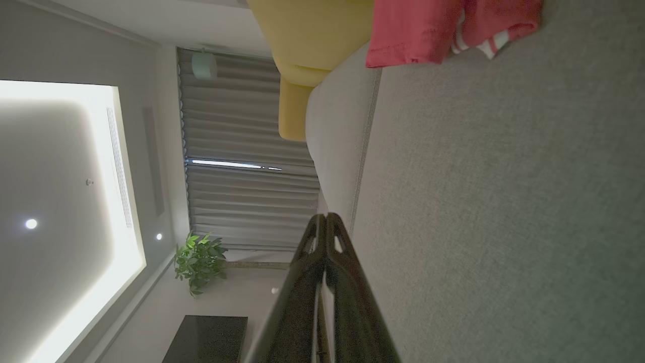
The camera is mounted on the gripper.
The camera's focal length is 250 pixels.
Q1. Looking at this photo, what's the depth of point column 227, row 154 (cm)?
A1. ~361.8 cm

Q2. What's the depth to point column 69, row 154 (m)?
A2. ~2.165 m

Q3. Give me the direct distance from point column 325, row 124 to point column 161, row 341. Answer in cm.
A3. ~290.9 cm

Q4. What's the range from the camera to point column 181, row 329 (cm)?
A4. ~259.7 cm

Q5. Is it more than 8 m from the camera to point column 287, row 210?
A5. no

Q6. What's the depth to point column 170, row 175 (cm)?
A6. ~355.4 cm

